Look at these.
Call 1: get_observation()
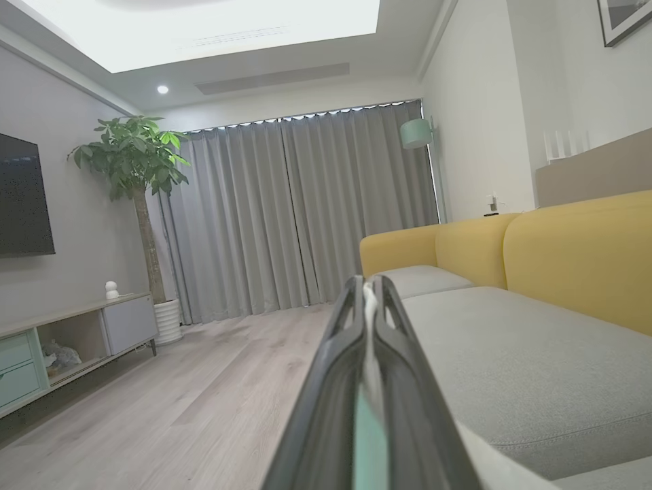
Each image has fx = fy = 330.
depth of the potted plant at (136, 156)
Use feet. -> Approximately 9.4 feet.
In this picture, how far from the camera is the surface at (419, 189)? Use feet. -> Approximately 11.8 feet.
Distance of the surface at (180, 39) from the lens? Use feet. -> Approximately 9.5 feet.
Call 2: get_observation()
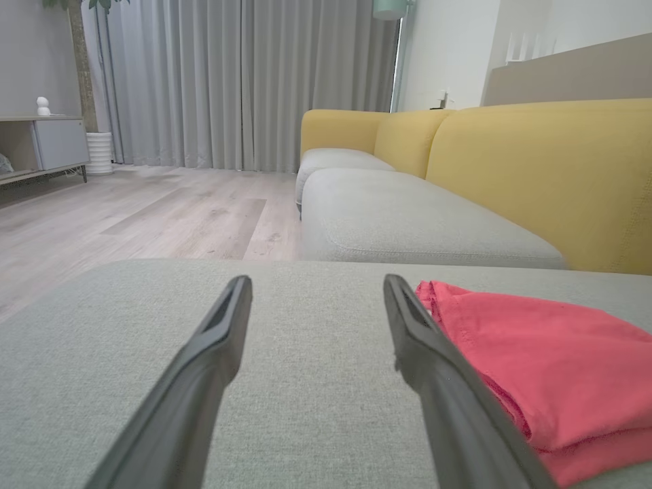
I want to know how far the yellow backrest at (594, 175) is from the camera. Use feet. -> Approximately 2.4 feet.
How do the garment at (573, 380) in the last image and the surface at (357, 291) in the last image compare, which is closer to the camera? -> The garment at (573, 380) in the last image.
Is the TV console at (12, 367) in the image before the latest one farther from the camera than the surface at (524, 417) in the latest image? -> Yes.
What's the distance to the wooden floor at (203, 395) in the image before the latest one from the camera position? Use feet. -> Approximately 5.6 feet.
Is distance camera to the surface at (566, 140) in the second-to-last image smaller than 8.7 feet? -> Yes.
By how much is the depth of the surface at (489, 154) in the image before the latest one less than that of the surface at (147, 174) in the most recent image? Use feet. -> 2.9 feet.
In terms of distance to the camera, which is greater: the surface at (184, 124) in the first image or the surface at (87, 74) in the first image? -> The surface at (184, 124) in the first image.
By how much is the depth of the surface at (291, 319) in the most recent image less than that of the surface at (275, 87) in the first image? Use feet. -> 10.7 feet.
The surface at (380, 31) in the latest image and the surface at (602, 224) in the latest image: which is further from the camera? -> The surface at (380, 31) in the latest image.
